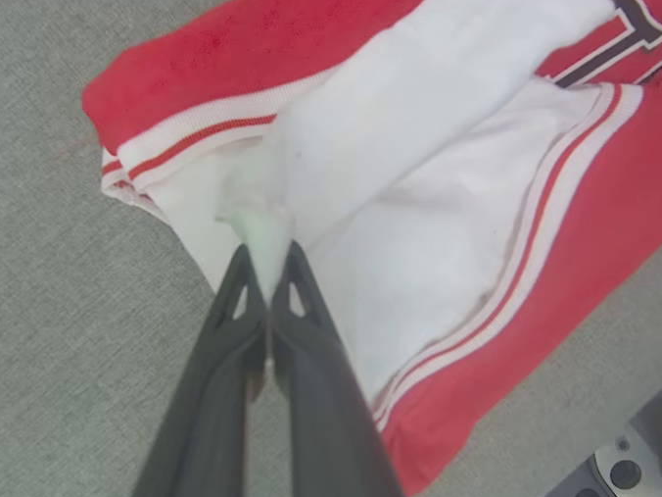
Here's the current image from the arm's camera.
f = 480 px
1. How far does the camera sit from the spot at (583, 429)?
roughly 22.6 cm
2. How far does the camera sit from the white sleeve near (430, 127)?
roughly 16.3 cm
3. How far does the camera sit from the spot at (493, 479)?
roughly 22.1 cm
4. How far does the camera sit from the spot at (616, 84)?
roughly 19.1 cm
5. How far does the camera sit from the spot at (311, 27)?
roughly 18.1 cm
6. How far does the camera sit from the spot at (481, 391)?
roughly 19.5 cm
